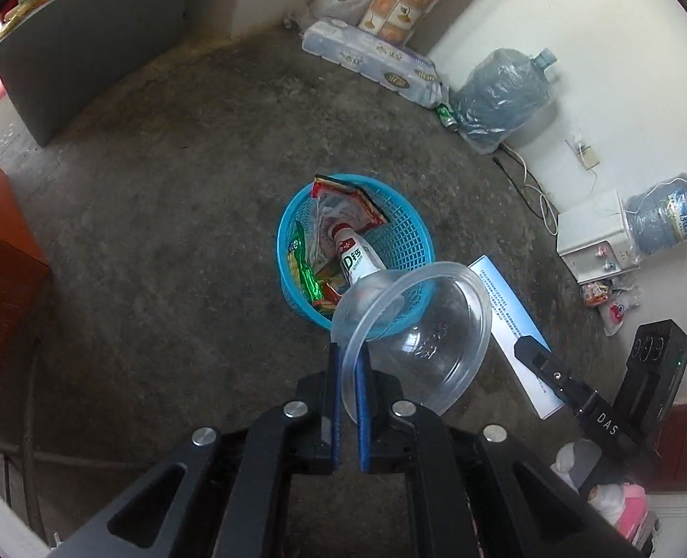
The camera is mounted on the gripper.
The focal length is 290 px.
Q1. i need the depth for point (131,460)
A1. Approximately 377 millimeters.

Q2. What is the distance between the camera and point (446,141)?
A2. Approximately 869 millimeters.

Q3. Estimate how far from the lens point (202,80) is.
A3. Approximately 600 millimeters.

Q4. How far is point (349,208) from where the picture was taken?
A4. Approximately 463 millimeters.

